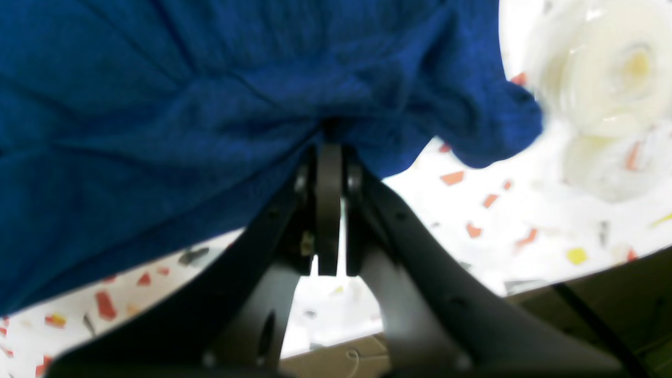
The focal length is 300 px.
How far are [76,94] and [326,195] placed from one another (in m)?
0.120

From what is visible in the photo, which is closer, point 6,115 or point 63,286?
point 6,115

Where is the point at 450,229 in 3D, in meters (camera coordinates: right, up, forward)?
(0.065, -0.023, 0.171)

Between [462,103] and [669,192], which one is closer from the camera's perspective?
[462,103]

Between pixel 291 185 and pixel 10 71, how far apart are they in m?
0.131

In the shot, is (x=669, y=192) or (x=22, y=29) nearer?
(x=22, y=29)

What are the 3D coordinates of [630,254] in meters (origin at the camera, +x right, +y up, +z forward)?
(0.178, -0.040, 0.180)

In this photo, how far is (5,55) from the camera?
0.119 metres

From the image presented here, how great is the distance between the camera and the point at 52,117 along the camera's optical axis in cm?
13.0

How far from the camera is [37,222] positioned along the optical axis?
0.476ft

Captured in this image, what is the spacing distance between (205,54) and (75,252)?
12.0cm

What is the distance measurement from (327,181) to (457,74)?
72mm

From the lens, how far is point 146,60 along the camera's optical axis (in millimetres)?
125

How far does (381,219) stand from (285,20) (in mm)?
95

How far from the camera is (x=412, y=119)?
0.132 meters

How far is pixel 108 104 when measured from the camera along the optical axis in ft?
0.426

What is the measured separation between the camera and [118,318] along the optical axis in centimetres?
17.7

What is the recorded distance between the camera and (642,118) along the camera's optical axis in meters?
0.142

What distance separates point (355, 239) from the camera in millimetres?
98

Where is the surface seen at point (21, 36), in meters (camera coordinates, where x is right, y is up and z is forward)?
(-0.125, 0.061, 0.118)

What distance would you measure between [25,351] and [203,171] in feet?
0.581
